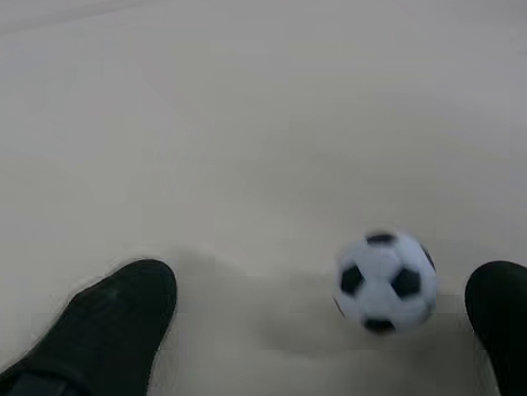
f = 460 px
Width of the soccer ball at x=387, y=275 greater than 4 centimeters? No.
